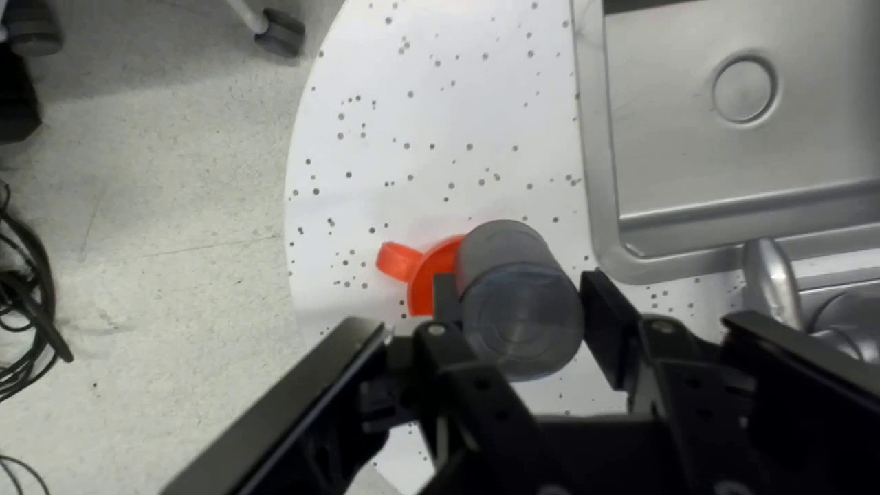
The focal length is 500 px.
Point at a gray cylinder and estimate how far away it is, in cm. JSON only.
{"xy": [520, 300], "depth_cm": 15.1}
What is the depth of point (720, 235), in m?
0.29
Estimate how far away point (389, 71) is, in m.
0.25
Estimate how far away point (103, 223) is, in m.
0.81
